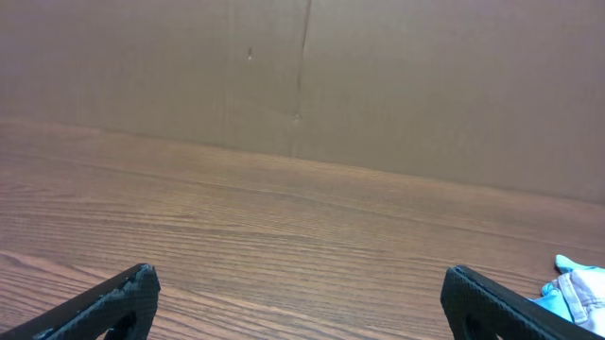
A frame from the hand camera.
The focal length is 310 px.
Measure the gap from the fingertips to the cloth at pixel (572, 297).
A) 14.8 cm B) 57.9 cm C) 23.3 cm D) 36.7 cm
D
